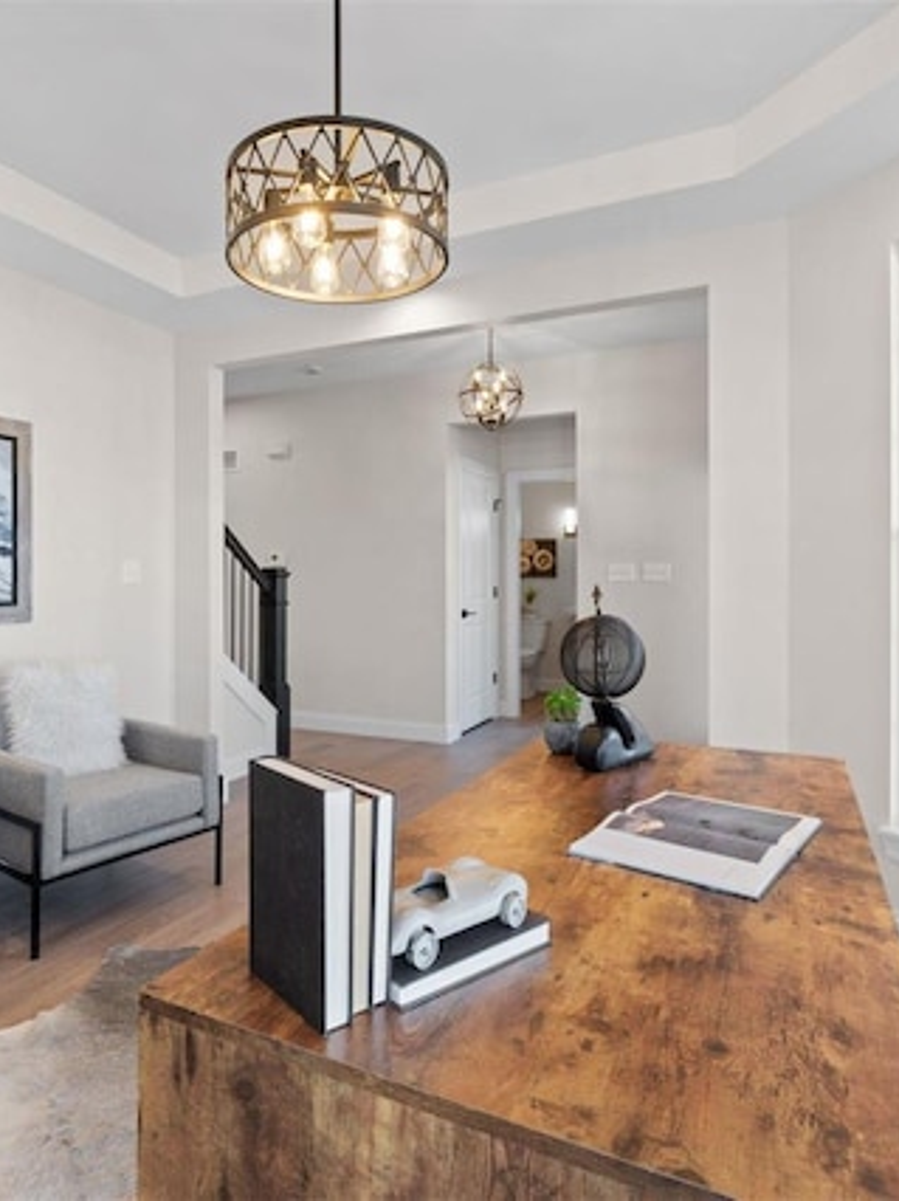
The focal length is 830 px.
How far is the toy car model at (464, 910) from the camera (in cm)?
103.1
